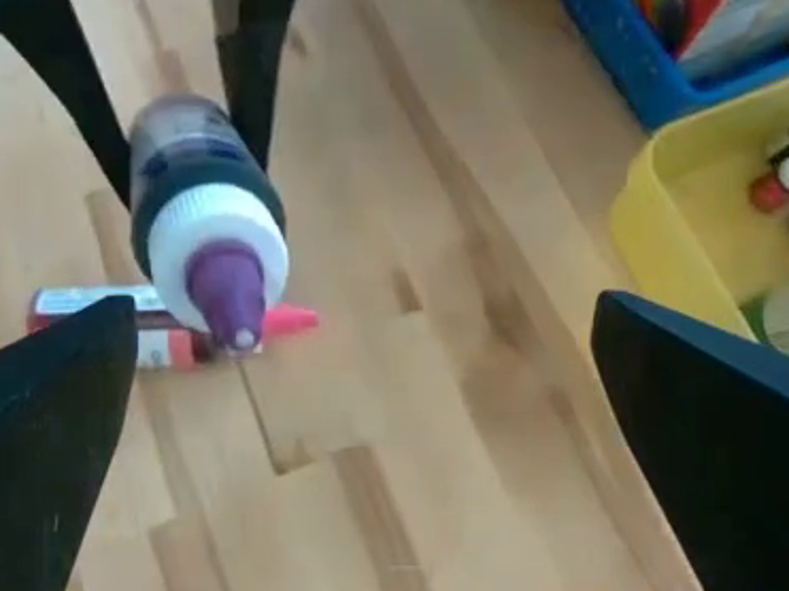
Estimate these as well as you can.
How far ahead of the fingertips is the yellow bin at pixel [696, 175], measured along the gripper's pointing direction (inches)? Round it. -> 9 inches
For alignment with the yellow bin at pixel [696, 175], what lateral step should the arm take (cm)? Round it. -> right 18 centimetres
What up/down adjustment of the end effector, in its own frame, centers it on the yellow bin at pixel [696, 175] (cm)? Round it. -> down 4 centimetres
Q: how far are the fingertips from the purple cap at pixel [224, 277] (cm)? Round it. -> 4 centimetres
